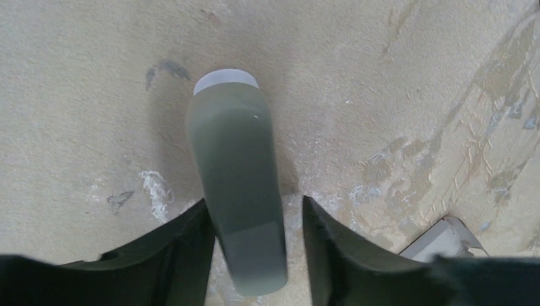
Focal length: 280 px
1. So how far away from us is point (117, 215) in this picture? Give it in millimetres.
Roughly 147 millimetres.
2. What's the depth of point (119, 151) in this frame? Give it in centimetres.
Roughly 13.5 centimetres.
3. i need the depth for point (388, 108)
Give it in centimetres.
Roughly 14.9 centimetres.
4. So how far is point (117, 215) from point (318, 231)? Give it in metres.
Roughly 0.111 metres.
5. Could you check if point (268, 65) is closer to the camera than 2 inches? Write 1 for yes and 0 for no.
0
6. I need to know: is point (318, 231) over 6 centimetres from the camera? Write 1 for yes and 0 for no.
1
